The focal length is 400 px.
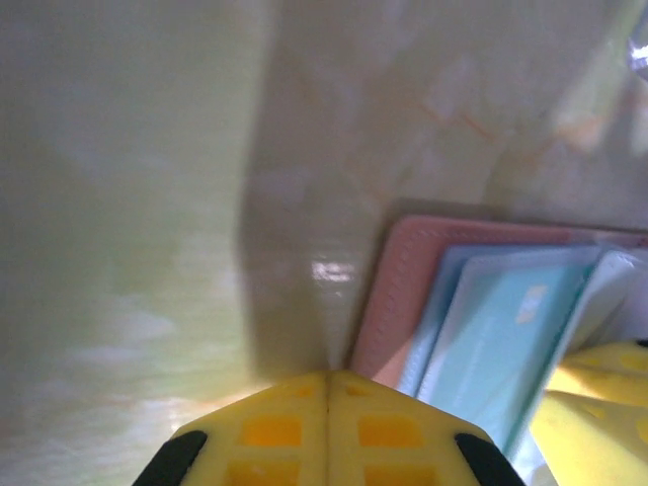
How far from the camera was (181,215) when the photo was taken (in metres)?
0.06

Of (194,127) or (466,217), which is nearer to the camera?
(194,127)

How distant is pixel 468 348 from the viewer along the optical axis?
0.354 ft

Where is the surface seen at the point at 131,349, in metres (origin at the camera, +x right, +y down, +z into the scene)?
(-0.034, 0.019, 0.069)

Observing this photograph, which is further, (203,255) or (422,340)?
(422,340)

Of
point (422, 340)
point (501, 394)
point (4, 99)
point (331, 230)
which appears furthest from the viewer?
point (501, 394)

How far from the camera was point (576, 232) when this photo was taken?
0.382 feet

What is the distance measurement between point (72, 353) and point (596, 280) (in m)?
0.15

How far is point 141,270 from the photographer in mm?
64

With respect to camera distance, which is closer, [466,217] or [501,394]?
[466,217]

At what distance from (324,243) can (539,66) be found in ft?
0.20

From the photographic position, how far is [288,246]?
7.5 cm

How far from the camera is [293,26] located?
60 mm

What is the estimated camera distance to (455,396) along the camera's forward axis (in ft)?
0.38

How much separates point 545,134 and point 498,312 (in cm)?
4.7

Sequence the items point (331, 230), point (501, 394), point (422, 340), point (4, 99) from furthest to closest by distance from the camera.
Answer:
point (501, 394), point (422, 340), point (331, 230), point (4, 99)

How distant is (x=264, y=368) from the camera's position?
0.08 meters

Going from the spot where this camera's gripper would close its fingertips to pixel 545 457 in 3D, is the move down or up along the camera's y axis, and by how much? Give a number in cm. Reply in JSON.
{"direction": "down", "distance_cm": 3.4}

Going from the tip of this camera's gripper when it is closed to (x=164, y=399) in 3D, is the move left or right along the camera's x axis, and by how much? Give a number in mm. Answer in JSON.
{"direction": "left", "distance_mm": 32}

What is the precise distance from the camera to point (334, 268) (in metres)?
0.08

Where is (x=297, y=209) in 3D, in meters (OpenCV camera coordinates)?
(-0.005, -0.006, 0.073)

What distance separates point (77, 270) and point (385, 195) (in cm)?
5.6

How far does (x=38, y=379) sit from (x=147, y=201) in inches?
1.36

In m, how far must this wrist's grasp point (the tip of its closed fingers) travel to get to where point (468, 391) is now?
0.05

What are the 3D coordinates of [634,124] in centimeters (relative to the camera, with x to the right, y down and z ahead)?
(8.6, -3.3, 10.9)

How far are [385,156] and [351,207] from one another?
0.038 ft

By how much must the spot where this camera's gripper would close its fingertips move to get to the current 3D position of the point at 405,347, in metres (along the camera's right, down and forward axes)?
(0.019, -0.004, 0.003)
